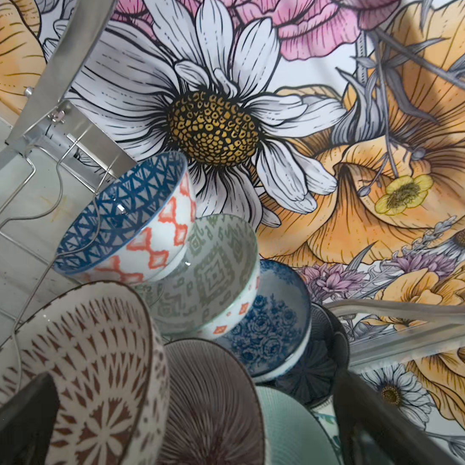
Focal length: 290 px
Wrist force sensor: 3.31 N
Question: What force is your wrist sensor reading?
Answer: 3.31 N

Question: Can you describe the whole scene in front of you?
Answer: Several bowls with different patterns and colours are gathered together, with metal wires and bars around them. Behind them is a surface with a bold floral print in white, orange, pink and purple. Dark, blurry parts of my gripper show at the bottom corners.

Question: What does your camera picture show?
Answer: It shows a group of patterned bowls in a metal wire rack, against a surface printed with large, colourful flowers.

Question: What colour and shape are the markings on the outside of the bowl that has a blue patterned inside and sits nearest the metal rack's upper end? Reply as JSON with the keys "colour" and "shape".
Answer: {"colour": "orange-red", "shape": "diamond-like"}

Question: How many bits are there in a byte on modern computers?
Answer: Eight bits

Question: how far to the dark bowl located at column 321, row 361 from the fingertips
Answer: The separation between the fingertips and the dark bowl located at column 321, row 361 measures 10.9 inches.

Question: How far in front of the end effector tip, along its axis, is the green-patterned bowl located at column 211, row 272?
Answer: Depth-wise, along the approach, the green-patterned bowl located at column 211, row 272 lies in front of the fingers by 6.4 inches.

